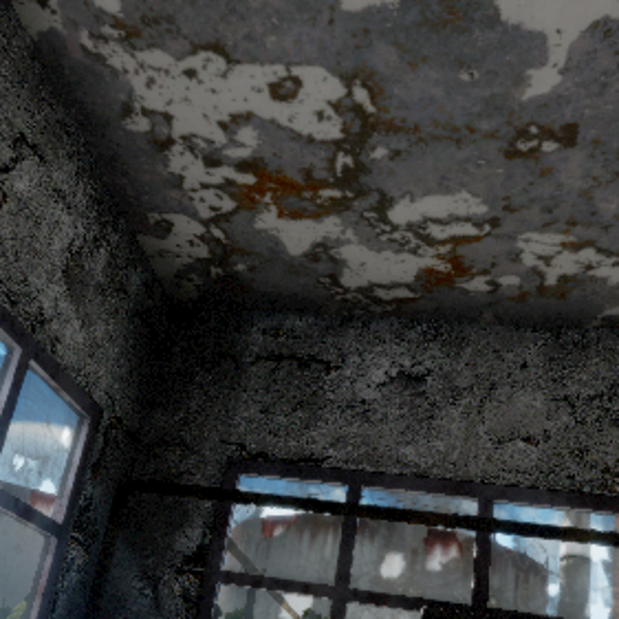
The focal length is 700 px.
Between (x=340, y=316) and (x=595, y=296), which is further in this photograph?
(x=340, y=316)

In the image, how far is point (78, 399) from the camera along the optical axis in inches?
245

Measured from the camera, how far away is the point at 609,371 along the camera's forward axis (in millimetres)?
7348

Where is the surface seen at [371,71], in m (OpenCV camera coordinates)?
(0.40, -1.57, 5.37)

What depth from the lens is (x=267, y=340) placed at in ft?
26.3

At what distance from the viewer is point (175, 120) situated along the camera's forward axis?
5.97 metres

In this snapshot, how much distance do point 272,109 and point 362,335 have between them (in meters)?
2.94

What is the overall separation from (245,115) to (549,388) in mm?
3999

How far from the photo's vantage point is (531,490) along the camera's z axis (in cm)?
680

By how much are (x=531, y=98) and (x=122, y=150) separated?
3274 mm

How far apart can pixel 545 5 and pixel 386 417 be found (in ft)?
12.8

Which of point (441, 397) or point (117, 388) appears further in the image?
point (441, 397)

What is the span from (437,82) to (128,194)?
2980 millimetres

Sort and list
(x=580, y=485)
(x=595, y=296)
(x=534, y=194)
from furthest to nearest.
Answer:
(x=595, y=296)
(x=580, y=485)
(x=534, y=194)

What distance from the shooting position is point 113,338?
6843mm

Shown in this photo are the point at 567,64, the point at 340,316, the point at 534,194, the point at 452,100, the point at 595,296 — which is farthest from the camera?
the point at 340,316

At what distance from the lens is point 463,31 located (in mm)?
5030

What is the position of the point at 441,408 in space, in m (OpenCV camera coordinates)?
(1.35, 1.07, 7.33)

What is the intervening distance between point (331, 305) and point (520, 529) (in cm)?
319

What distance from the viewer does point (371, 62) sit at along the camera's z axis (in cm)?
530

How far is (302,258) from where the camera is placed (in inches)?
287

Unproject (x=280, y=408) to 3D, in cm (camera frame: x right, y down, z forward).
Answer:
(-32, 111, 754)

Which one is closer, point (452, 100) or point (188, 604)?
point (452, 100)
